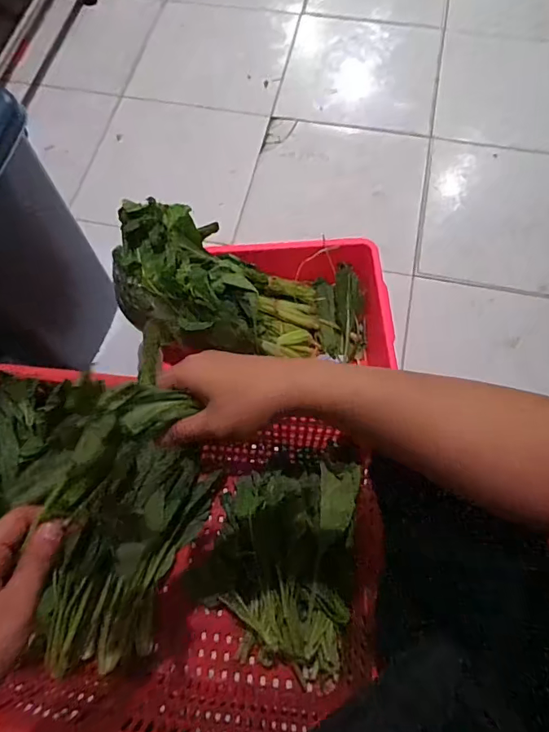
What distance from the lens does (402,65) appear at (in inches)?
48.19

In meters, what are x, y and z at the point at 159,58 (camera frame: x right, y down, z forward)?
(-0.322, -0.860, 1.272)

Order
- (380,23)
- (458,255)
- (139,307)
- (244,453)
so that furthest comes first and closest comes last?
(380,23) → (458,255) → (244,453) → (139,307)

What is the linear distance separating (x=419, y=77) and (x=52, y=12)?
1041 mm

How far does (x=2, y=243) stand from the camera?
74.6cm

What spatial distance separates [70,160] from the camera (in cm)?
123.1

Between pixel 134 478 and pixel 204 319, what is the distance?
0.273m

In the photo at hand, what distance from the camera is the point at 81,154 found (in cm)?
123.1

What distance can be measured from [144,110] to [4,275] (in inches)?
25.95

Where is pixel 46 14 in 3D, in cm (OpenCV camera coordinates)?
(-63.7, -98.4, 127.3)

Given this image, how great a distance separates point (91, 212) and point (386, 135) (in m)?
0.717

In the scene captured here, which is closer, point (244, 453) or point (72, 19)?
point (244, 453)

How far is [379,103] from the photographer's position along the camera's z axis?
116.3cm

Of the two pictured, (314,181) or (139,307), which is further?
(314,181)

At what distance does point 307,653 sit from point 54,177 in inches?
49.41

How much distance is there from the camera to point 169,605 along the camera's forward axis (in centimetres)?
74.5

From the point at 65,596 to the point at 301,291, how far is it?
2.049 feet

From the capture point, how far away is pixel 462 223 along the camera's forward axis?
1.055m

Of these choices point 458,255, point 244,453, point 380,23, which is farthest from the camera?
point 380,23

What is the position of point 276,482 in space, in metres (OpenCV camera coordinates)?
(0.003, 0.187, 0.732)

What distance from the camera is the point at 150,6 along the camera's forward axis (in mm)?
1342

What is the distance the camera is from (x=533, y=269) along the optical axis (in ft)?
3.231

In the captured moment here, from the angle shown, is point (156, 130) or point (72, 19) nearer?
point (156, 130)
